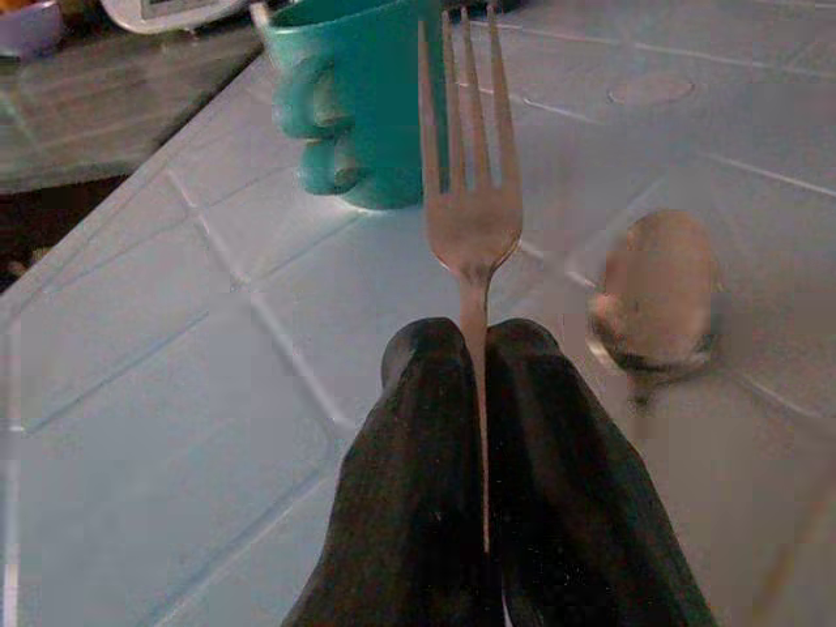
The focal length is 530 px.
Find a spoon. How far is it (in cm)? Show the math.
Position in the image: (652, 295)
Edges: (603, 276), (706, 360)
Apparent size = √((706 − 603)² + (360 − 276)²) = 133 px
Actual size ≈ 3.9 cm
Distance from the camera = focal length × actual size ÷ apparent size = 530 × 3.9 ÷ 133 = 15.5 cm
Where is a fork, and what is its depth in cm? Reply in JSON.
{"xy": [468, 197], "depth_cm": 12.4}
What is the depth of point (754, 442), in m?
0.14
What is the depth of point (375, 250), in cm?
23.5
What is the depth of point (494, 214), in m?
0.12
